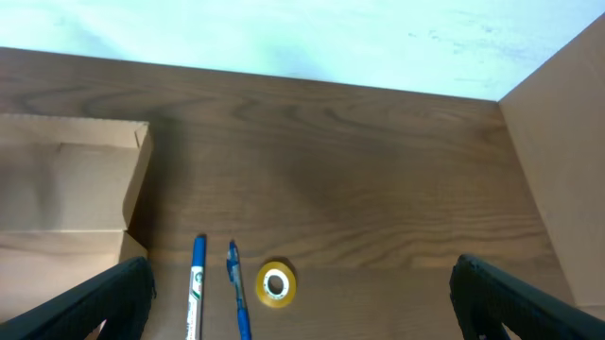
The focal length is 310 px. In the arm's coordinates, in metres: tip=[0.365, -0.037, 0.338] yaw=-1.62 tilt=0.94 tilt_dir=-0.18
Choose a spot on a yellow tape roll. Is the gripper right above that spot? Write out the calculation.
Yellow tape roll: at (278, 300)
Where the gripper would land: (255, 323)
Gap right in the image ≈ 0.028 m
Gap up in the image ≈ 0.027 m
Image right, in the arm's axes = (cos(yaw), sin(yaw)) = (cos(-1.62), sin(-1.62)) = (-0.049, -0.999)
Image up, in the arm's axes = (-sin(yaw), cos(yaw)) = (0.999, -0.049)
Move = gap right · image right + gap up · image up = 0.028 · (-0.049, -0.999) + 0.027 · (0.999, -0.049) = (0.026, -0.029) m
New position = tip + move = (0.365, -0.037) + (0.026, -0.029) = (0.391, -0.066) m
Distance to move = √(0.026² + (-0.029)²) = 0.039 m
Lined up (within 0.02 m)? 0.039 ≥ 0.02, so no
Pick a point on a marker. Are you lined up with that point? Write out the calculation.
Marker: at (196, 280)
Where the gripper would land: (255, 323)
Gap right in the image ≈ -0.080 m
Gap up in the image ≈ 0.049 m
Image right, in the arm's axes = (cos(yaw), sin(yaw)) = (cos(-1.62), sin(-1.62)) = (-0.049, -0.999)
Image up, in the arm's axes = (-sin(yaw), cos(yaw)) = (0.999, -0.049)
Move = gap right · image right + gap up · image up = -0.080 · (-0.049, -0.999) + 0.049 · (0.999, -0.049) = (0.053, 0.078) m
New position = tip + move = (0.365, -0.037) + (0.053, 0.078) = (0.418, 0.041) m
Distance to move = √(0.053² + 0.078²) = 0.094 m
Lined up (within 0.02 m)? 0.094 ≥ 0.02, so no
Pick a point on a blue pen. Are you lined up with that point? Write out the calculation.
Blue pen: at (233, 270)
Where the gripper would land: (255, 323)
Gap right in the image ≈ -0.033 m
Gap up in the image ≈ 0.064 m
Image right, in the arm's axes = (cos(yaw), sin(yaw)) = (cos(-1.62), sin(-1.62)) = (-0.049, -0.999)
Image up, in the arm's axes = (-sin(yaw), cos(yaw)) = (0.999, -0.049)
Move = gap right · image right + gap up · image up = -0.033 · (-0.049, -0.999) + 0.064 · (0.999, -0.049) = (0.066, 0.030) m
New position = tip + move = (0.365, -0.037) + (0.066, 0.030) = (0.431, -0.007) m
Distance to move = √(0.066² + 0.030²) = 0.072 m
Lined up (within 0.02 m)? 0.072 ≥ 0.02, so no
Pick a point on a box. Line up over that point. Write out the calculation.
Box: at (74, 160)
Where the gripper would land: (255, 323)
Gap right in the image ≈ -0.240 m
Gap up in the image ≈ 0.176 m
Image right, in the arm's axes = (cos(yaw), sin(yaw)) = (cos(-1.62), sin(-1.62)) = (-0.049, -0.999)
Image up, in the arm's axes = (-sin(yaw), cos(yaw)) = (0.999, -0.049)
Move = gap right · image right + gap up · image up = -0.240 · (-0.049, -0.999) + 0.176 · (0.999, -0.049) = (0.188, 0.231) m
New position = tip + move = (0.365, -0.037) + (0.188, 0.231) = (0.553, 0.194) m
Distance to move = √(0.188² + 0.231²) = 0.298 m
Lined up before moving (within 0.02 m)? 0.298 ≥ 0.02, so no
